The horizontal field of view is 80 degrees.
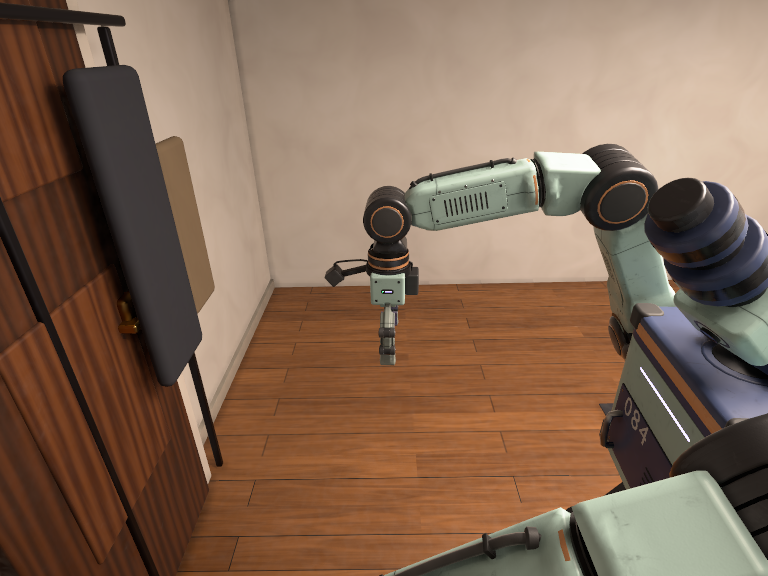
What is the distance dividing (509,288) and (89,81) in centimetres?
321.2

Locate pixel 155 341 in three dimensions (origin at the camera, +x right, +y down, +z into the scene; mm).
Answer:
(-703, 165, 1421)

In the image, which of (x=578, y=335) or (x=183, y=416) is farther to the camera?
(x=578, y=335)

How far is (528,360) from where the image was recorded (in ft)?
9.553

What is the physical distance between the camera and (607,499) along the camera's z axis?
264 millimetres

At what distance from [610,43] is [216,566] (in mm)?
3646

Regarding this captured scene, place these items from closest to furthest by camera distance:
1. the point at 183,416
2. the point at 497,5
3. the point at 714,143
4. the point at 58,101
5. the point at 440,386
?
the point at 58,101, the point at 183,416, the point at 440,386, the point at 497,5, the point at 714,143

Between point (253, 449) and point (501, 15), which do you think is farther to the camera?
point (501, 15)

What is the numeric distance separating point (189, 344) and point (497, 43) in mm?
2693

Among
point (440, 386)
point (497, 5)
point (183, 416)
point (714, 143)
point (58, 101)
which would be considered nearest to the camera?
point (58, 101)

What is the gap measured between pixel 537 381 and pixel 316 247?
1.954 metres

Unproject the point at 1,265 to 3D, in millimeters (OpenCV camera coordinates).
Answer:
(-826, -49, 996)

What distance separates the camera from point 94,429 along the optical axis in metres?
1.274

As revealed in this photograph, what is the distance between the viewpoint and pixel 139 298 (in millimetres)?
1348

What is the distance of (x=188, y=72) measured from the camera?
2.313m

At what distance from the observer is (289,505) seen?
79.93 inches

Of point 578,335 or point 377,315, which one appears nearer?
point 578,335

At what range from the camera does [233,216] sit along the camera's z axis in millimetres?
2946

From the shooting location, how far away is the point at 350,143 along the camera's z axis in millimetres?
3324

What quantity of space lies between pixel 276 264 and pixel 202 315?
1.388 metres

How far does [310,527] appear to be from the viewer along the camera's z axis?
6.349 ft

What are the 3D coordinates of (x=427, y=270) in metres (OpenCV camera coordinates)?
(0.358, -0.144, 3.797)

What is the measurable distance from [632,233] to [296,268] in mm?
3315
